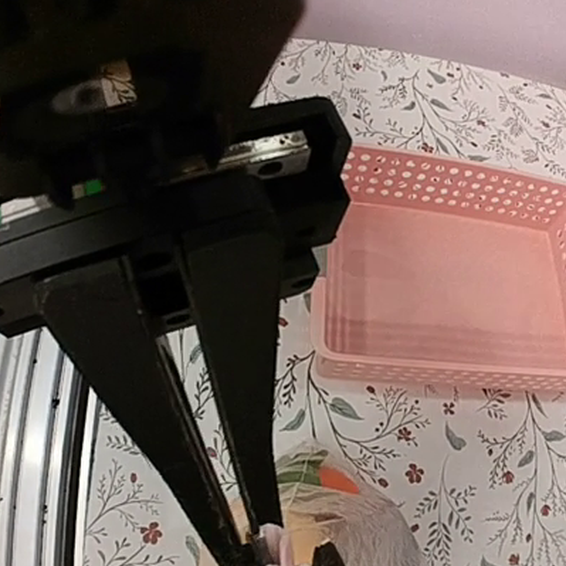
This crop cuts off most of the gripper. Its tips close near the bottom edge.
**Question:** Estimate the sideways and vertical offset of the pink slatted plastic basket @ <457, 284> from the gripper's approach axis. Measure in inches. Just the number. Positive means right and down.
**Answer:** 6.9, 3.3

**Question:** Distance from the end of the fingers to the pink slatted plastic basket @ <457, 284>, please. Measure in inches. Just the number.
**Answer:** 16.4

